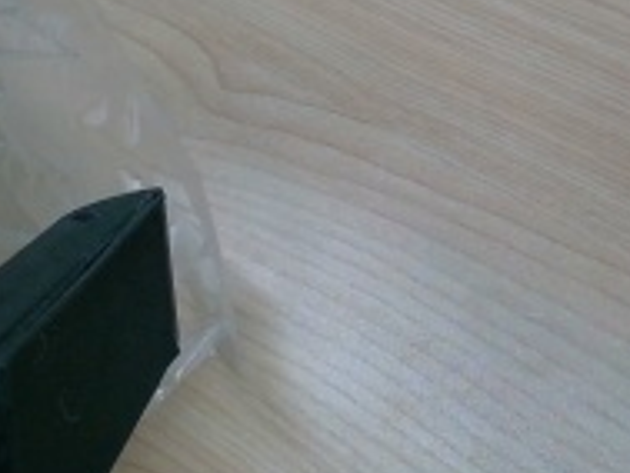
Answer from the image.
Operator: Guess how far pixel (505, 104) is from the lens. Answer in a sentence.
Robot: The z-distance from the camera to pixel (505, 104) is 22.6 cm.
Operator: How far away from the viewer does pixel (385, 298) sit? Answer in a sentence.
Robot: From the viewpoint of this photo, pixel (385, 298) is 20.1 cm away.
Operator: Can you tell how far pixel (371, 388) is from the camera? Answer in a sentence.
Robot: The distance from the camera to pixel (371, 388) comes out to 18.8 cm.
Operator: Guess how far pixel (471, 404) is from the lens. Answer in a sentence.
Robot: Looking through the camera, pixel (471, 404) is about 17.9 cm away.
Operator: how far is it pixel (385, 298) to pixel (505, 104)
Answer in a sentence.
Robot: Going straight from pixel (385, 298) to pixel (505, 104) covers 7.6 cm.
